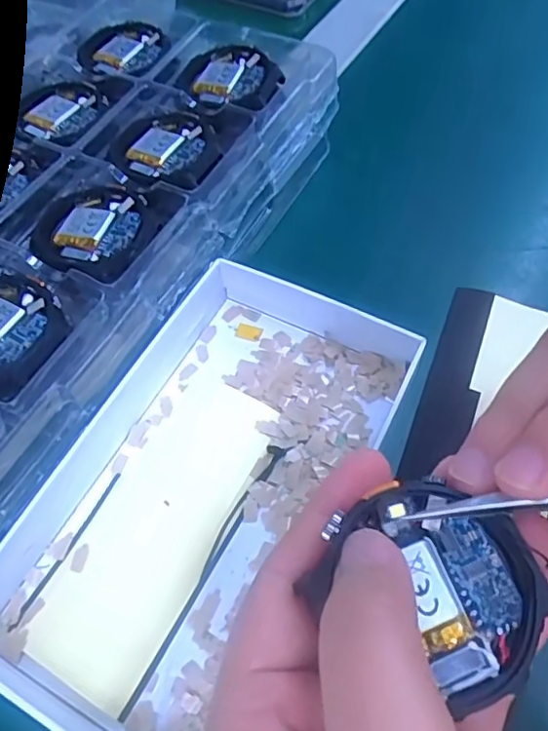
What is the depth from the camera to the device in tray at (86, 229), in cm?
25.3
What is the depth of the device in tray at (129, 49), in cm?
32.2
